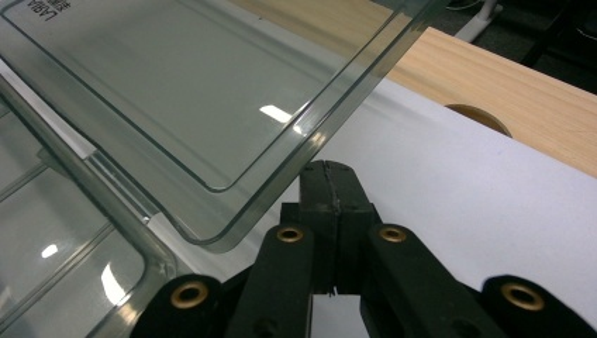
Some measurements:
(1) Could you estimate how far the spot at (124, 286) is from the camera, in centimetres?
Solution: approximately 9.2 cm
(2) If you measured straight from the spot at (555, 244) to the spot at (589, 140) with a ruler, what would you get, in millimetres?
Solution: approximately 102 mm
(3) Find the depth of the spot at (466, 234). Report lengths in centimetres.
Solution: approximately 12.0 cm
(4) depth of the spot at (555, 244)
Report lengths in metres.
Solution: approximately 0.117 m
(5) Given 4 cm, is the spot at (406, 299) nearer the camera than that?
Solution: nope
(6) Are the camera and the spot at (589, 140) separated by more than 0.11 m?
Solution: yep
